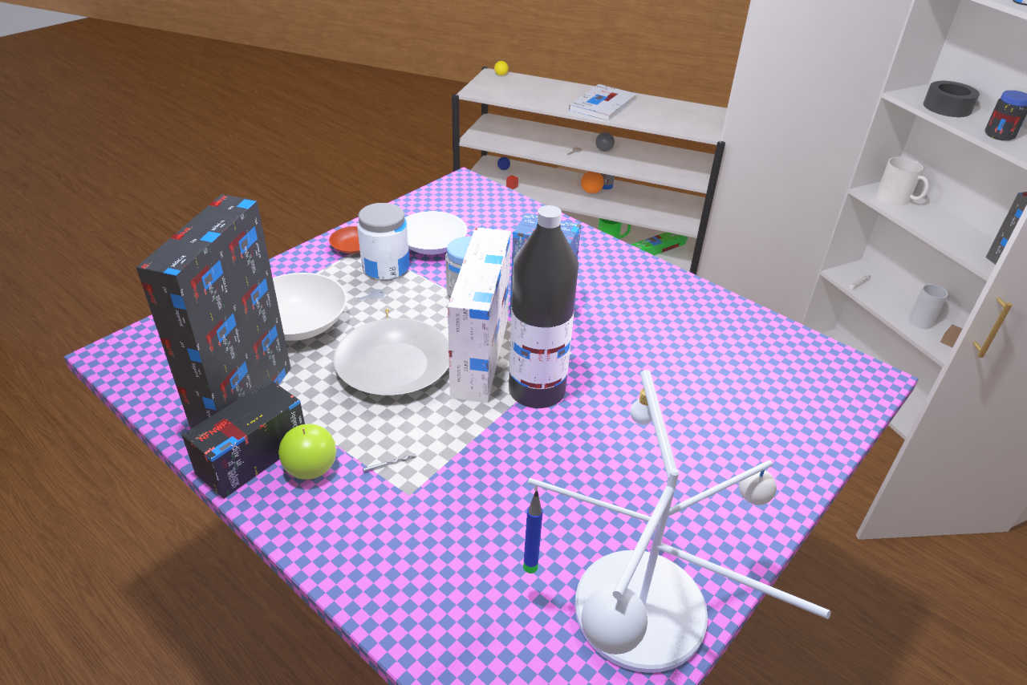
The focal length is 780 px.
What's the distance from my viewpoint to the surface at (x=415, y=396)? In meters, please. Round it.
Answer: The distance from the camera to the surface at (x=415, y=396) is 1.2 meters.
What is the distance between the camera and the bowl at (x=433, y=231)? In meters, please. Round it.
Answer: The estimated depth of the bowl at (x=433, y=231) from the camera is 1.5 meters.
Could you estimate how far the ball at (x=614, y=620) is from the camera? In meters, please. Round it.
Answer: From the lens, the ball at (x=614, y=620) is about 0.6 meters away.
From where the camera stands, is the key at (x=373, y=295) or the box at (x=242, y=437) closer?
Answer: Of the key at (x=373, y=295) and the box at (x=242, y=437), the one in front from the camera's view is the box.
